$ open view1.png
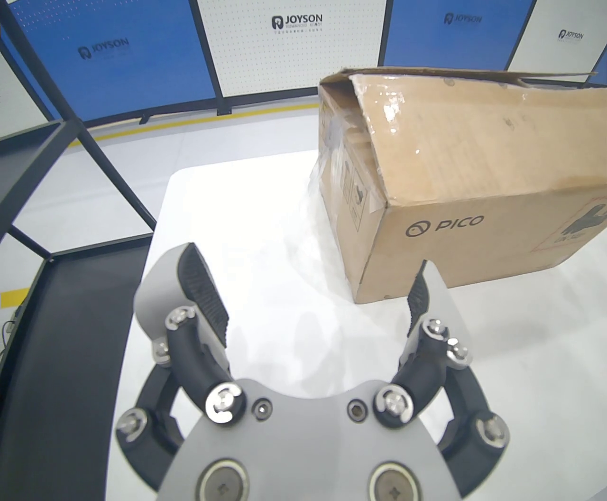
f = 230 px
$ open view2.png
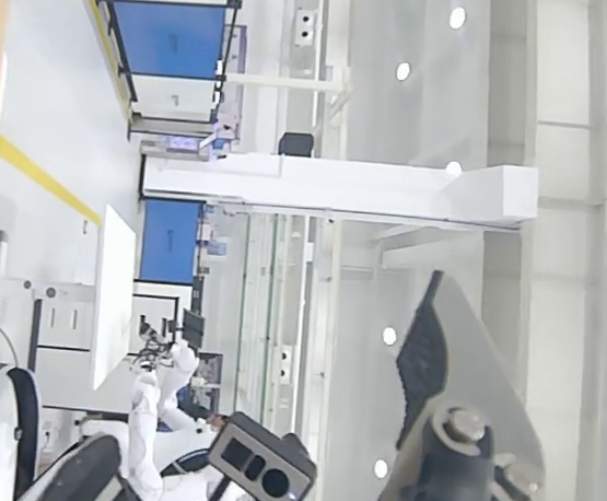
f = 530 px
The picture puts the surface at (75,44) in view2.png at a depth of 3585 millimeters.
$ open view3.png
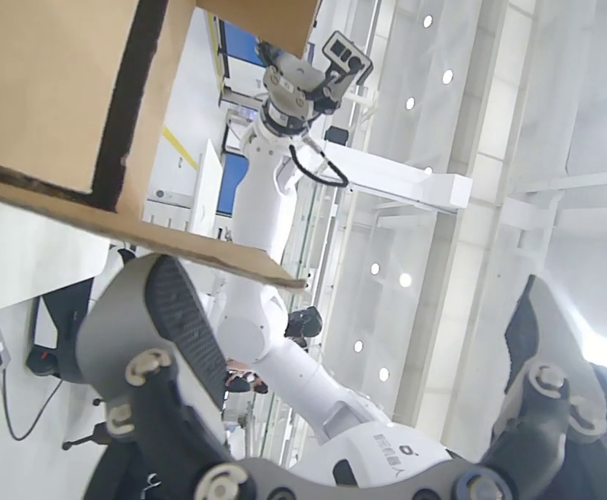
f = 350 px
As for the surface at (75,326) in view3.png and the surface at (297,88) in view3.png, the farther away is the surface at (75,326) in view3.png.
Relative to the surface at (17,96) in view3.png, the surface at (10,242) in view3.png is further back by 301 millimeters.
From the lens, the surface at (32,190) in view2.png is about 2837 millimeters away.
